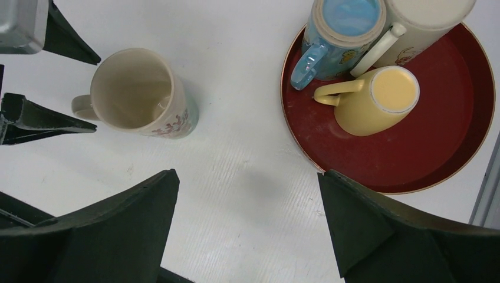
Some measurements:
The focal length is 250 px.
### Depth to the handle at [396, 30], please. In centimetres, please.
about 29.0cm

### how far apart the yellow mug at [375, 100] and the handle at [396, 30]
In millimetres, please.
about 88mm

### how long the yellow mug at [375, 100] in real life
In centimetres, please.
about 11.4cm

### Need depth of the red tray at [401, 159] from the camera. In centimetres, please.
about 37.3cm

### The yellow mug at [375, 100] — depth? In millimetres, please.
about 281mm

